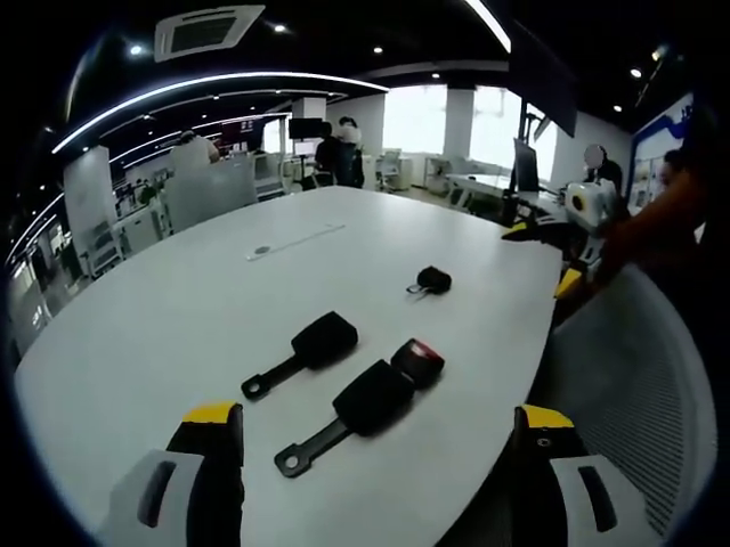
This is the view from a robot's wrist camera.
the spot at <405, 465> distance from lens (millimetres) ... 182
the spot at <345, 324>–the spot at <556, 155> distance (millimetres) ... 4587
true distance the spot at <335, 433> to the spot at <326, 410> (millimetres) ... 30
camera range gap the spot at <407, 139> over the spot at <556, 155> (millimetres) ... 1755
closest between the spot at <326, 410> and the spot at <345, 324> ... spot at <326, 410>
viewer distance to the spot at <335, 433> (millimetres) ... 204
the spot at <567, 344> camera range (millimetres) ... 263
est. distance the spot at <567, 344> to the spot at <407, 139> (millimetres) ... 5440
